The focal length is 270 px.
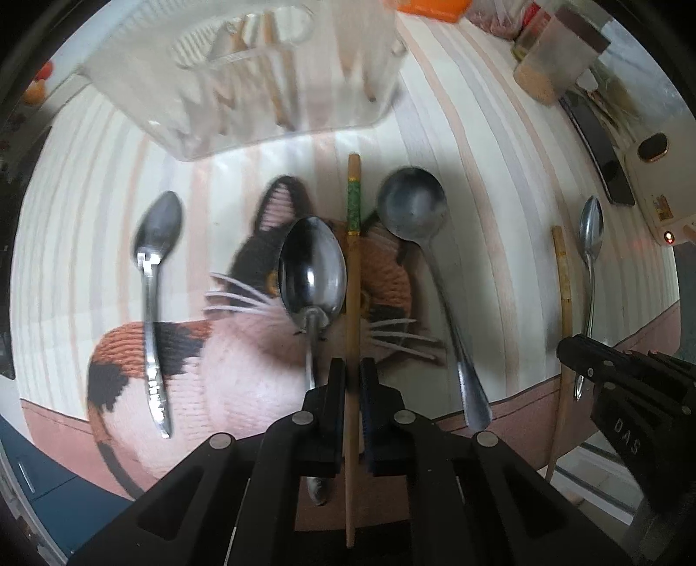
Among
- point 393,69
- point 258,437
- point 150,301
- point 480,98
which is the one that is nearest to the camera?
point 258,437

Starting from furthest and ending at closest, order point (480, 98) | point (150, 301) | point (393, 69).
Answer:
1. point (480, 98)
2. point (150, 301)
3. point (393, 69)

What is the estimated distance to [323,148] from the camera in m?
0.14

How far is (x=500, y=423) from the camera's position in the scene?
129 mm

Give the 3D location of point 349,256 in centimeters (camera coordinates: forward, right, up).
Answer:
(13.0, 0.0, 1.9)

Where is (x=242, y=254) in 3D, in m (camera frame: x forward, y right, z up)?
(0.134, -0.057, 0.022)

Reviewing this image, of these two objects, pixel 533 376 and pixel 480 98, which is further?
pixel 480 98

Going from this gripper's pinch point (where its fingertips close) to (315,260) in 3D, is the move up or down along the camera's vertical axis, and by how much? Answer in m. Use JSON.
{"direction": "up", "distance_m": 0.051}

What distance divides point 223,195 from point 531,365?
21.4cm

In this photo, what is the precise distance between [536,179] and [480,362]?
0.465 ft

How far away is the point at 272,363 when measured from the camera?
0.420 ft

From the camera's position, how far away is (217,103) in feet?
0.33

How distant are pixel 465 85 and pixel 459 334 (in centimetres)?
20.4

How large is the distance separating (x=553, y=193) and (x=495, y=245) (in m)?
0.09

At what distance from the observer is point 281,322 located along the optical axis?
13.0 centimetres

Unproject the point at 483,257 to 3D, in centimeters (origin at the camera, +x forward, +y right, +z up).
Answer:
(14.0, 7.7, 2.2)

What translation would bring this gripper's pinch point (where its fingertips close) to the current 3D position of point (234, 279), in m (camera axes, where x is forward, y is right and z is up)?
(0.002, -0.061, 0.043)

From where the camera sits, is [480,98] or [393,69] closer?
[393,69]

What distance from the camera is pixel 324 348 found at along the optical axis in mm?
130

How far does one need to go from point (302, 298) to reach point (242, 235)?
0.167 ft

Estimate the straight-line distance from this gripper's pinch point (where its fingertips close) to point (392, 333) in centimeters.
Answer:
2.7

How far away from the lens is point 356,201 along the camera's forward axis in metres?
0.13

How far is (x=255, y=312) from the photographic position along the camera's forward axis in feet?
0.43

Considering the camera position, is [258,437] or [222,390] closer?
[258,437]

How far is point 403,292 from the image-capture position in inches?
5.31

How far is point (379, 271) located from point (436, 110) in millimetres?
131

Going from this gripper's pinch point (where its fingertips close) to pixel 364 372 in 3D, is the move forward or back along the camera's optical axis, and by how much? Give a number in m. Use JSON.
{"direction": "back", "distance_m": 0.023}
